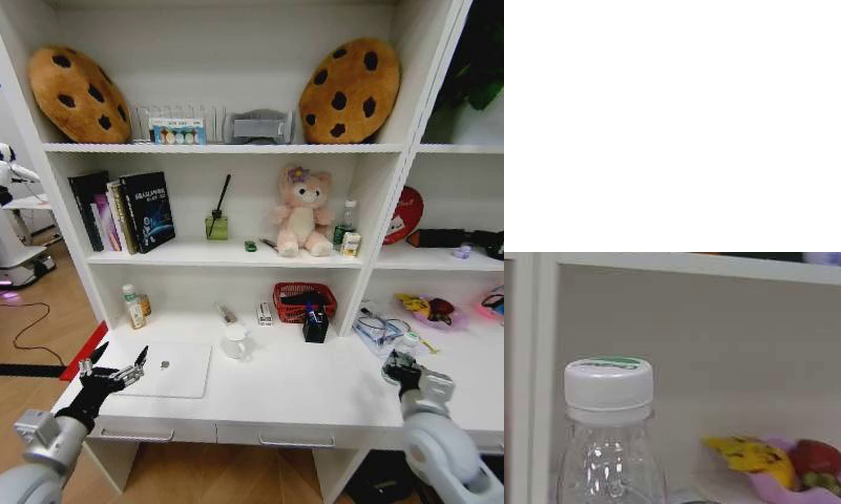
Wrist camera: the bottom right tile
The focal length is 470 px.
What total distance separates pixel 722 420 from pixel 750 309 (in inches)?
7.34

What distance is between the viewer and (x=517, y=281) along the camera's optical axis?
1.327 ft

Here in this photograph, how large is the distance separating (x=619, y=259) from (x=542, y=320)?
3.49 inches

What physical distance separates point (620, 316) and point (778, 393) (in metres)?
0.320

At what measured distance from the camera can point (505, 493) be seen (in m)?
0.509

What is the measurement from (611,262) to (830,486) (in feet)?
1.537

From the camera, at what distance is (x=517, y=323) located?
16.26 inches

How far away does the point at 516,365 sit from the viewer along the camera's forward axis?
42.0cm

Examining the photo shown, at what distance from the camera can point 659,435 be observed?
776 millimetres

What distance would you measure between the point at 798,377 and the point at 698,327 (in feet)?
0.711

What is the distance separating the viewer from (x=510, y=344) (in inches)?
17.60

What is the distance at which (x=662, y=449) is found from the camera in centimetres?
78.4

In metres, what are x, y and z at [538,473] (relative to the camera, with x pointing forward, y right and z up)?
(0.454, -0.135, -0.096)

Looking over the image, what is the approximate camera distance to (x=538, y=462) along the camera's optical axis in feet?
1.480

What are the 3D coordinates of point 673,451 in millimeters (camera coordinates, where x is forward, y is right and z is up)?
(797, 1, -125)

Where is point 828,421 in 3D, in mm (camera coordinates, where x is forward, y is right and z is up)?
(915, 280, -83)

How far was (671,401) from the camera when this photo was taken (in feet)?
2.532

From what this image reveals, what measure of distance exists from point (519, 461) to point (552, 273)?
18.3cm
